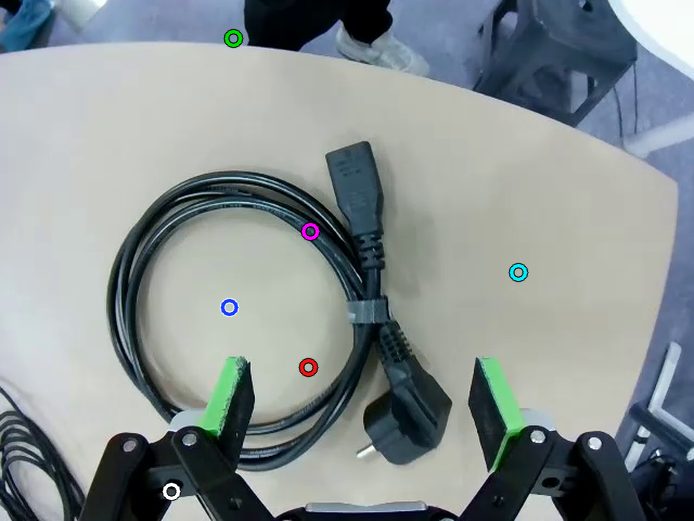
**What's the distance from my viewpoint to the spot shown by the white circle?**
Close to 3.8 inches.

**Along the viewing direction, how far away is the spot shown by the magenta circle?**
7.5 inches or so.

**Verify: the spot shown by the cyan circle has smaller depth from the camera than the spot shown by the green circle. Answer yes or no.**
yes

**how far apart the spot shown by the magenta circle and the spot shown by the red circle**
Roughly 2.9 inches in a straight line.

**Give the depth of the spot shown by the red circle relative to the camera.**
Estimated at 8.1 inches.

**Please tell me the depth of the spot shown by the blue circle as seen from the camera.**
Depth: 8.2 inches.

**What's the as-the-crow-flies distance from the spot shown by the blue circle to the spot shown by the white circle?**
Approximately 4.8 inches.

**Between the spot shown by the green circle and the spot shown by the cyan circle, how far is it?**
~47.3 inches

